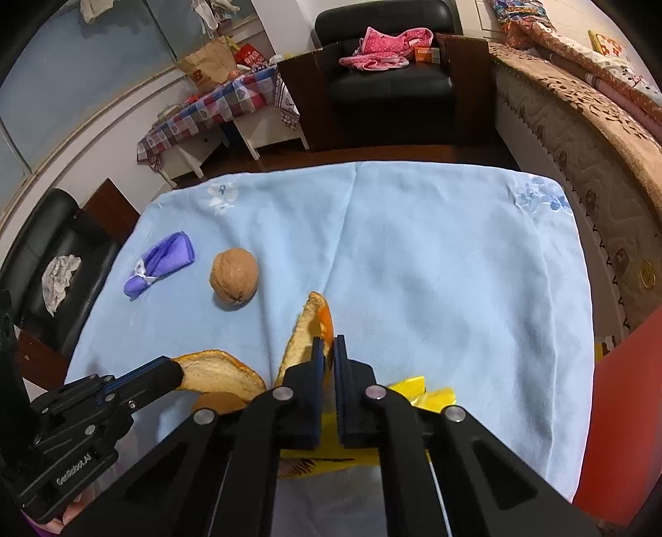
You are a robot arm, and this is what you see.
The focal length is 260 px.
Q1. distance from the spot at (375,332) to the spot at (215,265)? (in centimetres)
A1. About 11.2 cm.

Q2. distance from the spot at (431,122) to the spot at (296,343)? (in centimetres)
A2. About 113.2 cm.

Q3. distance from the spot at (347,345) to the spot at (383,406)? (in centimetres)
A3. About 6.6 cm.

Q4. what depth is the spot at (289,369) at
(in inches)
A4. About 3.7 in.

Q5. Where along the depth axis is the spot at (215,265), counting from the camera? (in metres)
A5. About 0.159 m.

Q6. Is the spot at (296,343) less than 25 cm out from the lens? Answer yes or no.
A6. Yes.

